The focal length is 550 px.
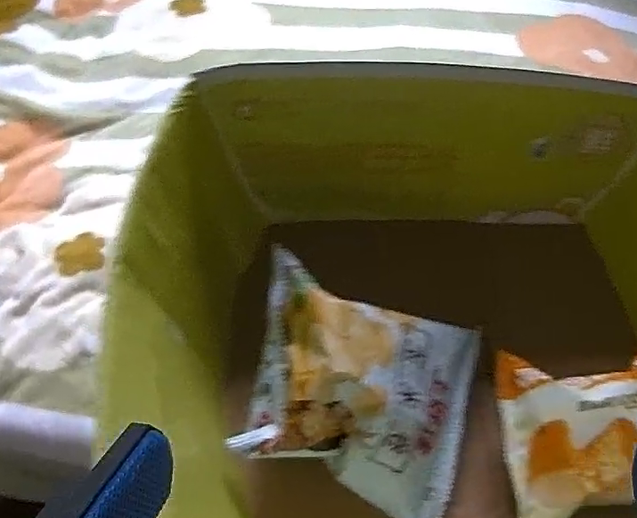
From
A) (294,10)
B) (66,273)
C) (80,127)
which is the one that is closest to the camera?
(66,273)

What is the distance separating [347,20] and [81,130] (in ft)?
1.435

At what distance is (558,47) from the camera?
0.782m

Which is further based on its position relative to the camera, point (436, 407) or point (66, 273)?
point (66, 273)

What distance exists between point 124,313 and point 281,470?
0.359 ft

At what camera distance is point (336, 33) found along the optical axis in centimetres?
79.5

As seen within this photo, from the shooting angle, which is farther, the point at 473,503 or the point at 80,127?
the point at 80,127

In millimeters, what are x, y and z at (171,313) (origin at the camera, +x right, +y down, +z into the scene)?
(-65, 23, 233)

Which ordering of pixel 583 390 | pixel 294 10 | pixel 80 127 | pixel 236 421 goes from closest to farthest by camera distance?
1. pixel 583 390
2. pixel 236 421
3. pixel 80 127
4. pixel 294 10

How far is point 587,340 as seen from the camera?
0.285 metres

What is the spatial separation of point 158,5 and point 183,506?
0.856 meters

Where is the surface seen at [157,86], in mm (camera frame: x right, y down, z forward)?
(-234, -243, 731)

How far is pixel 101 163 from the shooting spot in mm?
632

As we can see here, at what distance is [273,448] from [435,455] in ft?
0.239

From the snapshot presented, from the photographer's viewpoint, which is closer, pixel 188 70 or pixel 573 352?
pixel 573 352

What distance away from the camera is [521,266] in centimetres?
31.5

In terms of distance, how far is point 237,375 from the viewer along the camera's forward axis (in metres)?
0.276

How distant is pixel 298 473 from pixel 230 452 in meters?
0.034

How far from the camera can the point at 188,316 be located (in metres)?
0.250

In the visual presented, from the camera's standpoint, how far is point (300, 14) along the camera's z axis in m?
0.825

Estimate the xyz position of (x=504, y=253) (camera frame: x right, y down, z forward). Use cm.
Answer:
(11.3, -0.4, 32.1)

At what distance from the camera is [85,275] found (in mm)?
515

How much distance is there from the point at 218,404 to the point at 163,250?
81 mm
